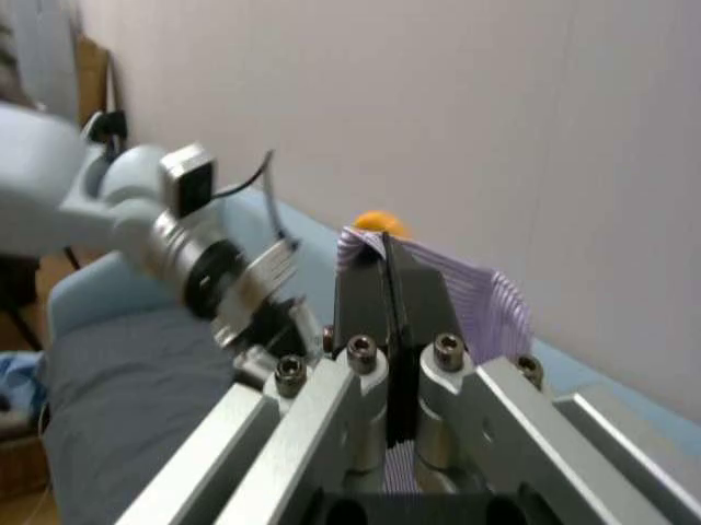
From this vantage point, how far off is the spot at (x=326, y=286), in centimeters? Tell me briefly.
94.8 centimeters from the camera.
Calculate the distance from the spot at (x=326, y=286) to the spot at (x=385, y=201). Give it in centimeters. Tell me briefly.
approx 23.4 centimeters
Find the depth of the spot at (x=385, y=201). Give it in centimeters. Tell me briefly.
Close to 84.9 centimeters.
